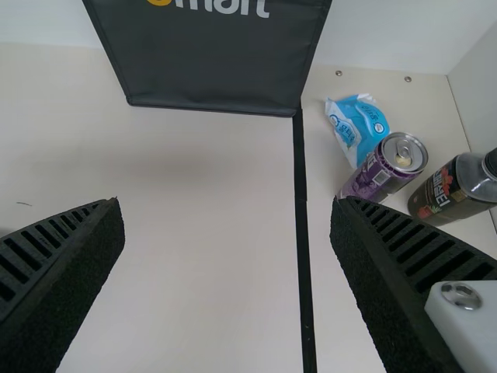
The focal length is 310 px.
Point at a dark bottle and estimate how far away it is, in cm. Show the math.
Location: (447, 190)
Edge pixels: (448, 162), (463, 218)
Apparent size = √((463 − 448)² + (218 − 162)²) = 58 px
Physical size ≈ 7.8 cm
Depth = focal length × physical size ÷ apparent size = 310 × 7.8 ÷ 58 = 41.7 cm
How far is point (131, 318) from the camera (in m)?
0.387
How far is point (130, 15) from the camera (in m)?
0.372
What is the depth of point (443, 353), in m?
0.055
